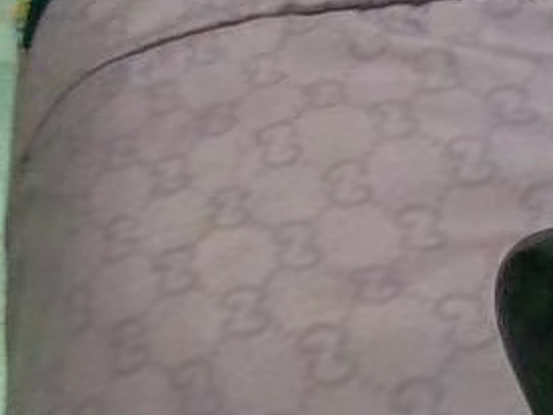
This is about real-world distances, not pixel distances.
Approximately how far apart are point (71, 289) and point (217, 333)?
5.5 centimetres

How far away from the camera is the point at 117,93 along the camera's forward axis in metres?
0.261

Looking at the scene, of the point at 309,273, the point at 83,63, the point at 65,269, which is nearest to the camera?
the point at 309,273

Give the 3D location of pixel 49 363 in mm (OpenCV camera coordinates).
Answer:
(-64, 44, 224)

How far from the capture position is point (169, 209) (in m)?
0.223

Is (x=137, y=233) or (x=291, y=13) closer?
(x=137, y=233)

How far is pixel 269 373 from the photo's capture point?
188 millimetres

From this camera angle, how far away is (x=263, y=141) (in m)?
0.230

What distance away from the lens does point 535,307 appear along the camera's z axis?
3.75 inches

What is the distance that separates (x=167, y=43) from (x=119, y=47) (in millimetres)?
19

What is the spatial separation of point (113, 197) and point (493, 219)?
0.105 meters

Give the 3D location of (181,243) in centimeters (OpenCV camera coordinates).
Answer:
(-2.6, 1.0, 21.5)

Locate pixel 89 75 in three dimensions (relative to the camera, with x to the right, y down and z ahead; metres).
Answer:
(-0.065, -0.045, 0.276)

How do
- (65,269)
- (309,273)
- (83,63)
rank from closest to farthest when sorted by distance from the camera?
1. (309,273)
2. (65,269)
3. (83,63)

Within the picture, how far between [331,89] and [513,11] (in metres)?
0.063

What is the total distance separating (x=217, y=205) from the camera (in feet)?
0.717

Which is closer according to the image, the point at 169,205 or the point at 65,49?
the point at 169,205

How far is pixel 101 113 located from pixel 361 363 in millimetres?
125

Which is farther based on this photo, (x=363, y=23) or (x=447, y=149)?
(x=363, y=23)

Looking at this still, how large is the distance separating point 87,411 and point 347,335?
0.230ft

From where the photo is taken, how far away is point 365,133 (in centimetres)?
22.7

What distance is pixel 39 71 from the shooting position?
0.313 m

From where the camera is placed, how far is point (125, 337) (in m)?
0.207
